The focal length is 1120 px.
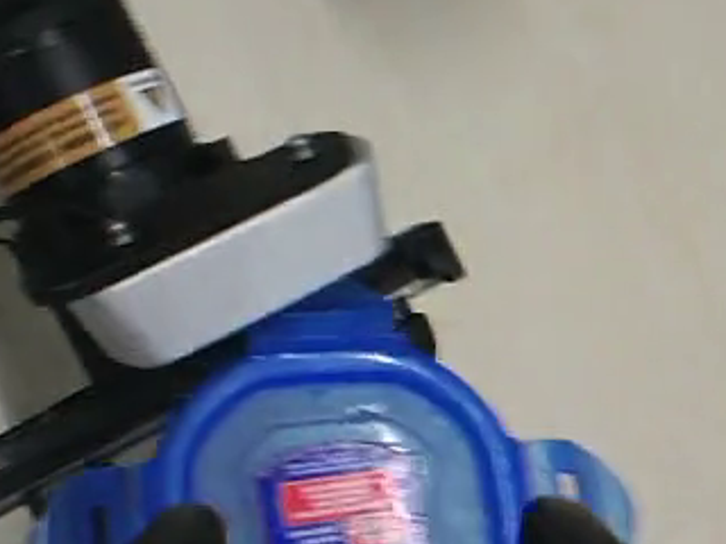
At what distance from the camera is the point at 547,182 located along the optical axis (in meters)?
0.499

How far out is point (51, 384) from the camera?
402mm

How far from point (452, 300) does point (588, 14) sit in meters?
0.165

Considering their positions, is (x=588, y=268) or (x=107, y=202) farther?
(x=588, y=268)

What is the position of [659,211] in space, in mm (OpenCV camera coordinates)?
(134, -27, 512)

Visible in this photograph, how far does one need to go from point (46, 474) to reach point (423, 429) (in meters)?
0.118

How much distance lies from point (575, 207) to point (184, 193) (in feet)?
0.923

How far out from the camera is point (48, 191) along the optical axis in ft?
0.838

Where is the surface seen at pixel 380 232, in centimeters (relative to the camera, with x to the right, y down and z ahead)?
(0.4, -0.9, 25.4)

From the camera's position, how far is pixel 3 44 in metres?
0.256

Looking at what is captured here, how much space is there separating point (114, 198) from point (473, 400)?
92 mm

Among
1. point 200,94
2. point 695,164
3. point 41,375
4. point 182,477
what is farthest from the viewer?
point 695,164

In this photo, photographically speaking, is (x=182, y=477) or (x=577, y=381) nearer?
(x=182, y=477)

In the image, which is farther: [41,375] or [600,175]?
[600,175]

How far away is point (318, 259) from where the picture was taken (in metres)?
0.247

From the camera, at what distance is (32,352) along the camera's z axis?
0.403 metres

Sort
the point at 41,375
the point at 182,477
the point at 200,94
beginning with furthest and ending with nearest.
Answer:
the point at 200,94
the point at 41,375
the point at 182,477

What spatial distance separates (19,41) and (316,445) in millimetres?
114

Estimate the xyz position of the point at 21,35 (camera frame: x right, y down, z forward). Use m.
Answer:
(-0.078, -0.054, 0.256)

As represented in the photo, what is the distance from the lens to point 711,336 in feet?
1.635

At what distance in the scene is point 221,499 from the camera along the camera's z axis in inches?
9.04

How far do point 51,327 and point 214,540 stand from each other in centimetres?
31.7

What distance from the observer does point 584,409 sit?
0.468m
